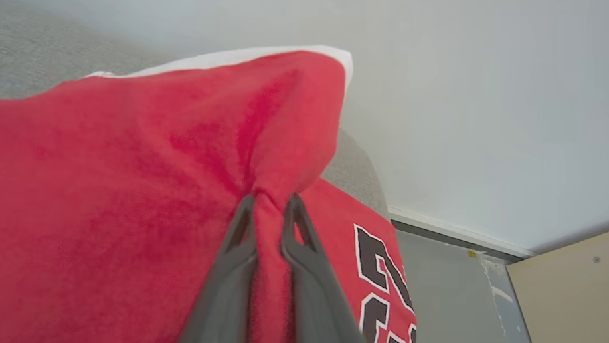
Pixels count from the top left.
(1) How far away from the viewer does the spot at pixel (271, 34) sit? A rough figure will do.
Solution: around 380 mm
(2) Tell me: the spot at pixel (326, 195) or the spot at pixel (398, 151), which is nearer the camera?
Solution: the spot at pixel (326, 195)
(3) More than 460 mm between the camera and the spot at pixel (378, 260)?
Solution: no
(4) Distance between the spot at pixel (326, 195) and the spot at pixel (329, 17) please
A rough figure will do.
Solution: around 226 mm
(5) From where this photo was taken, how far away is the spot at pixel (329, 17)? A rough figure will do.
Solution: around 370 mm
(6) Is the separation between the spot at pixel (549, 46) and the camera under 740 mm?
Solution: yes
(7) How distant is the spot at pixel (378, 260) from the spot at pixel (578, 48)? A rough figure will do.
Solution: around 389 mm
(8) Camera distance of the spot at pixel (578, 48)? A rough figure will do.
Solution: around 403 mm
